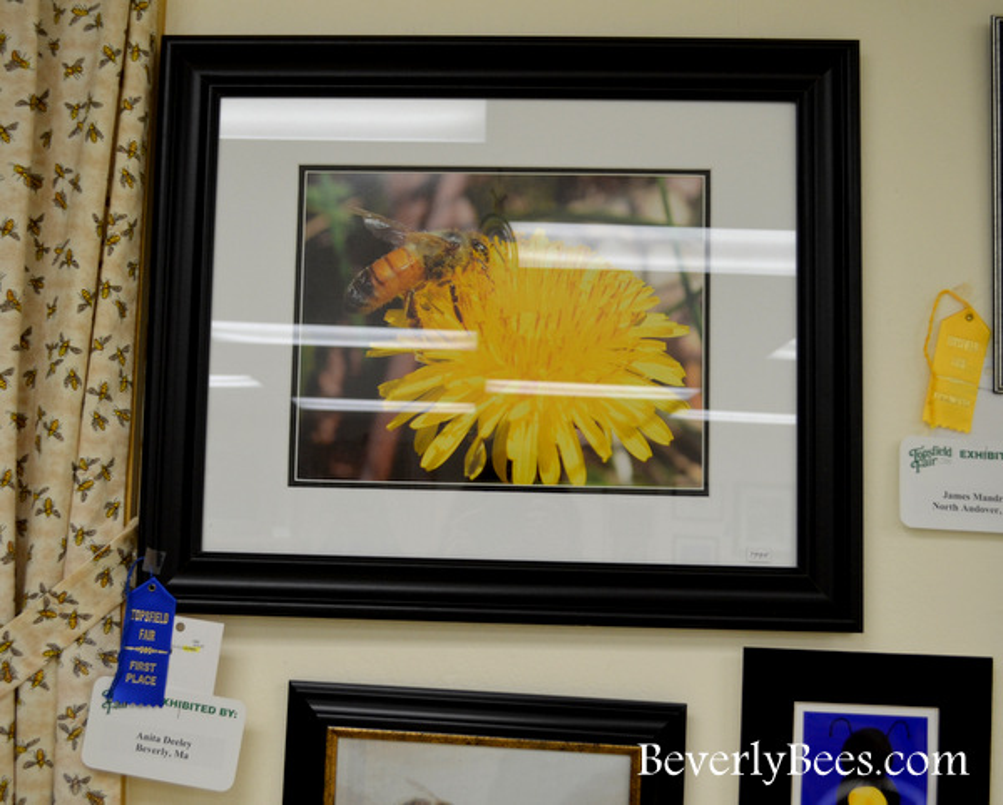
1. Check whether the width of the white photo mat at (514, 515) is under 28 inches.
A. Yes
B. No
A
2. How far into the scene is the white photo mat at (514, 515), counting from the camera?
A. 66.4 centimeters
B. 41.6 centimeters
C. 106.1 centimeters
C
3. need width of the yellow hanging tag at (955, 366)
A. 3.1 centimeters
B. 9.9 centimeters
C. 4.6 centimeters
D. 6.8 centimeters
C
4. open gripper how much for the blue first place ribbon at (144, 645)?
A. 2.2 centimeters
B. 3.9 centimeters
B
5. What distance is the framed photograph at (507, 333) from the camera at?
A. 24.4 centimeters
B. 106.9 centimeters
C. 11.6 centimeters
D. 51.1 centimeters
B
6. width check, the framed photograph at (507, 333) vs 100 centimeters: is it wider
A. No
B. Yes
A
